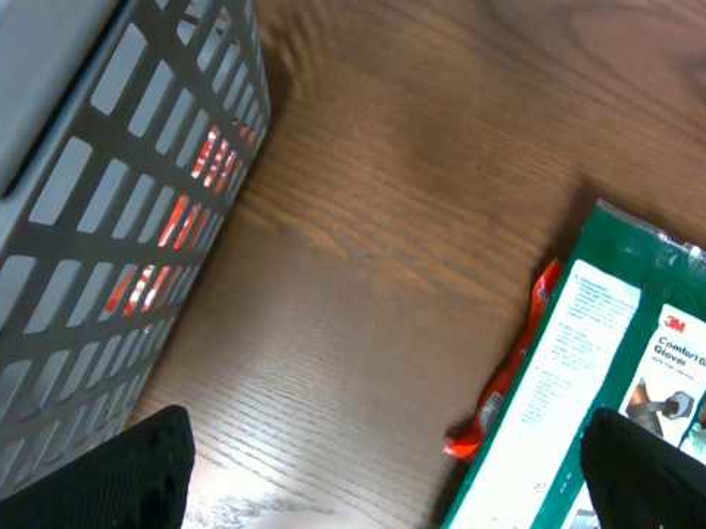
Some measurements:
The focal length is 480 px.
Question: the spot at (581, 58) or the spot at (527, 504) nearer to camera
1) the spot at (527, 504)
2) the spot at (581, 58)
Answer: 1)

Question: What's the camera depth reading for the spot at (559, 41)?
1) 378 millimetres
2) 795 millimetres
Answer: 1)

Question: is the spot at (653, 426) more distant from the lens than the spot at (705, 166)
1) No
2) Yes
Answer: 1)

